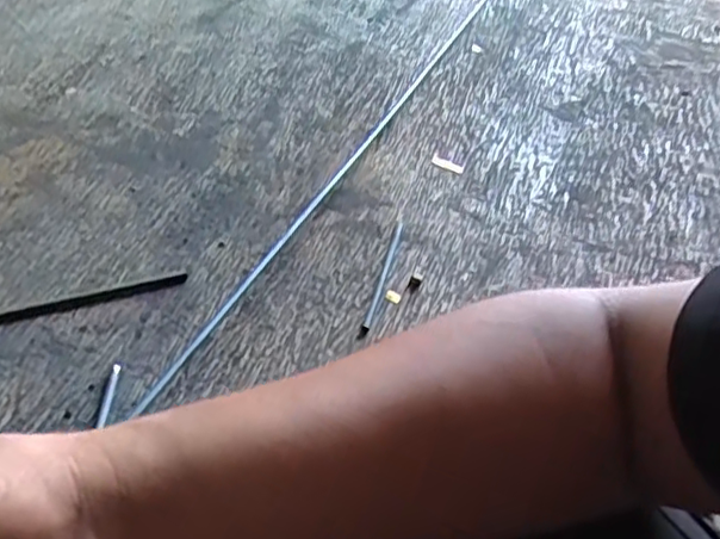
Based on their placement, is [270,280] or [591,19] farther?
[591,19]

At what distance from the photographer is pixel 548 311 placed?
30.9 cm

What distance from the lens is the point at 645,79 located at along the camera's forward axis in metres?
1.614

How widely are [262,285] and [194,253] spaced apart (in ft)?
0.424

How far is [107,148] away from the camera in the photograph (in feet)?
4.249

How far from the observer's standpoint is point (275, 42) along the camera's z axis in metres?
1.660

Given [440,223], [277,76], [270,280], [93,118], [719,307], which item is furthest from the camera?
[277,76]

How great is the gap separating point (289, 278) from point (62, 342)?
31.5 cm

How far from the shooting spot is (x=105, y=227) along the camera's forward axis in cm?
114.1

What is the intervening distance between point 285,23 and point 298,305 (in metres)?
0.955

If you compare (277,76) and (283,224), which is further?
(277,76)

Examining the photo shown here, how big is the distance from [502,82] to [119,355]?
103.2cm

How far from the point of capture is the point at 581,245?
1184 mm

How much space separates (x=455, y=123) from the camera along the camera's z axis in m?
1.450

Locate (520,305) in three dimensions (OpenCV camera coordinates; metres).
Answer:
(0.069, 0.016, 0.314)

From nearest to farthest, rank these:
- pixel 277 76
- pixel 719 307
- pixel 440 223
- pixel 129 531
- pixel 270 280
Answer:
pixel 129 531, pixel 719 307, pixel 270 280, pixel 440 223, pixel 277 76

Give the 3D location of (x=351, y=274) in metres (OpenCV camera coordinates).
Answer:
(-0.013, 0.008, 1.095)

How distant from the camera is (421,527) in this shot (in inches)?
11.17

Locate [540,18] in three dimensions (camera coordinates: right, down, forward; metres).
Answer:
(0.464, -0.644, 1.873)

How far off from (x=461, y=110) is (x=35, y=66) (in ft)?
2.854

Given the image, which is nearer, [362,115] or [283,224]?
[283,224]

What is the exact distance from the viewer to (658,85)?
1591 millimetres

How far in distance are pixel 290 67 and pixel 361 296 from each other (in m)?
0.696
